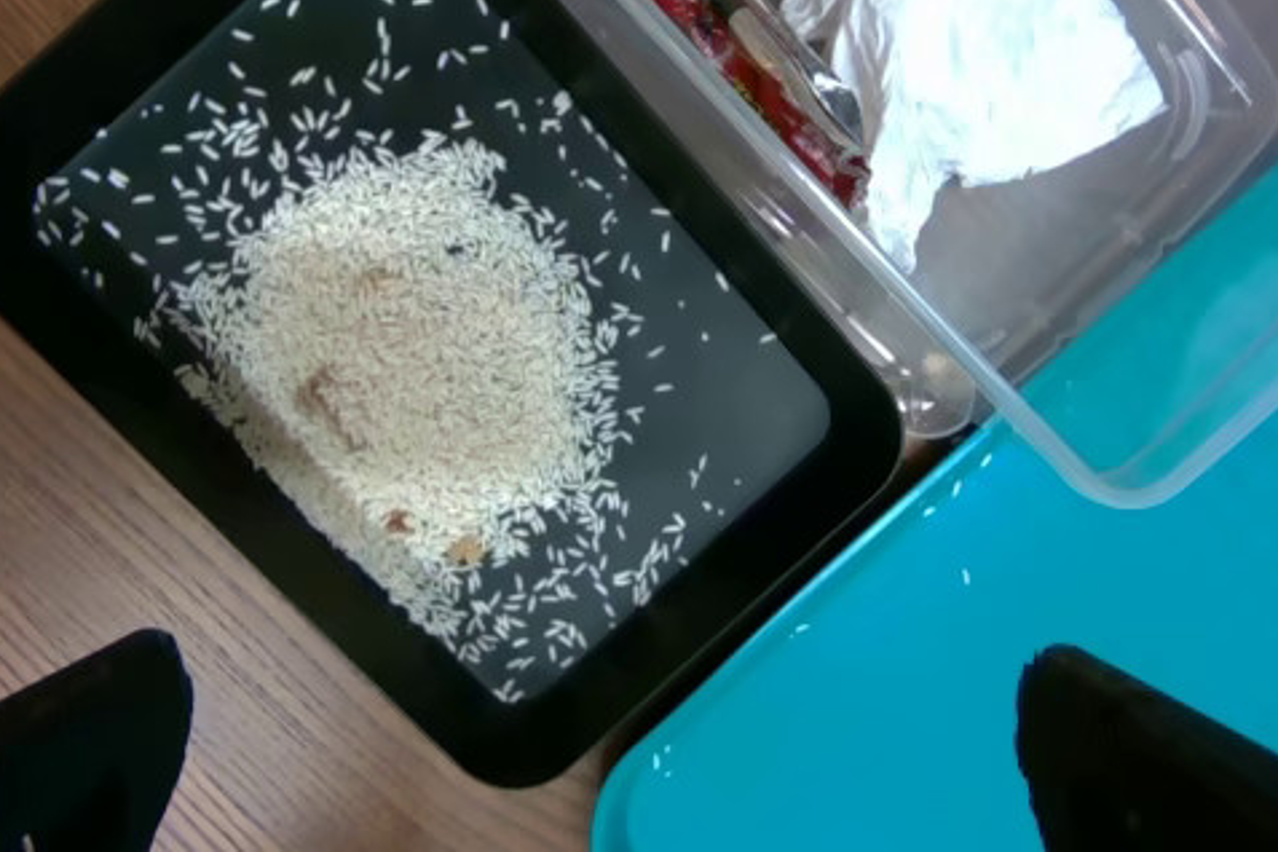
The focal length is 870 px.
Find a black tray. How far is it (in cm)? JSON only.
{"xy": [79, 92], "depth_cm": 27.2}
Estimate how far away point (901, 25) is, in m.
0.274
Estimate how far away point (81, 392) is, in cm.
27.0
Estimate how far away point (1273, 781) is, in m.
0.064
